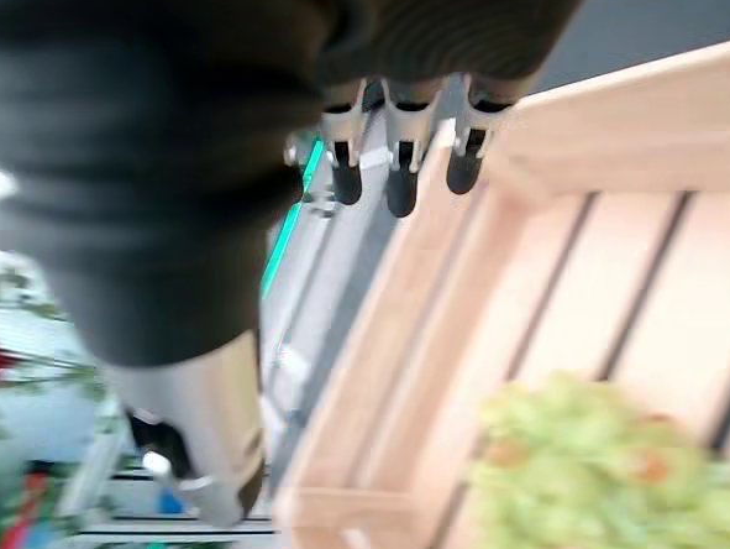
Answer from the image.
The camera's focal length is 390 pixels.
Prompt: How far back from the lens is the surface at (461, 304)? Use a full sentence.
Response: Looking through the camera, the surface at (461, 304) is about 0.373 m away.

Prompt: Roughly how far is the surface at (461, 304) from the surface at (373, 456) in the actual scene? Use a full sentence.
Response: Going straight from the surface at (461, 304) to the surface at (373, 456) covers 0.165 m.

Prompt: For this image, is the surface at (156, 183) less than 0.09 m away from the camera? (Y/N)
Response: Y.

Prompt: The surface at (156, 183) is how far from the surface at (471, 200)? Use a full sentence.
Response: The vector from the surface at (471, 200) to the surface at (156, 183) has a length of 0.343 m.

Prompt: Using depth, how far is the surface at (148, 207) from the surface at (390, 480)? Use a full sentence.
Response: From the surface at (148, 207) to the surface at (390, 480) it is 0.386 m.

